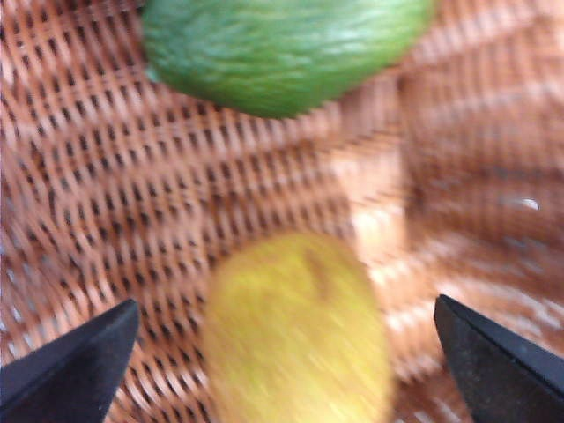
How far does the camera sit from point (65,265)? 143 mm
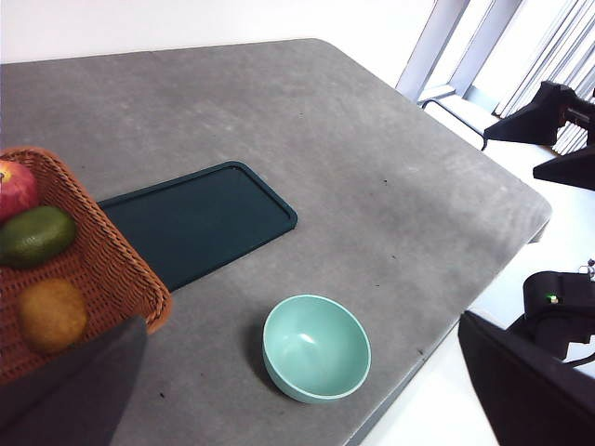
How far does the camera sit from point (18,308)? 380 mm
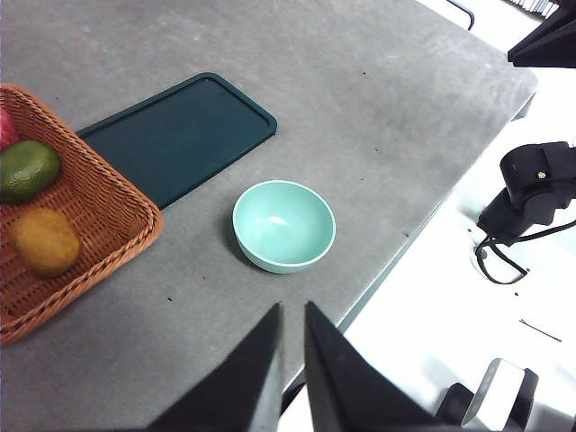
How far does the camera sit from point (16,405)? 358 mm
